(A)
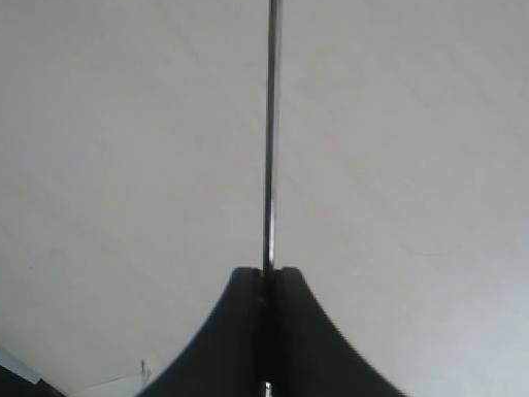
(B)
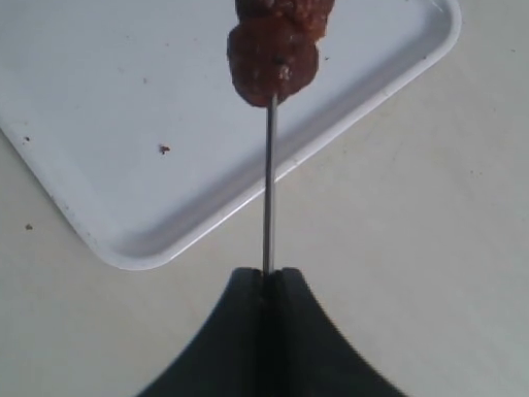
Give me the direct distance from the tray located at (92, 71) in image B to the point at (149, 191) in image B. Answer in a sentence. I'd say 0.075 meters.
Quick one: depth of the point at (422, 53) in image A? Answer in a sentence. The camera is 0.285 meters from the point at (422, 53) in image A.
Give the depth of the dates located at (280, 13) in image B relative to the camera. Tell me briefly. Around 0.104 meters.
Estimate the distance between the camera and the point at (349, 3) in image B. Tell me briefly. Roughly 0.310 meters.
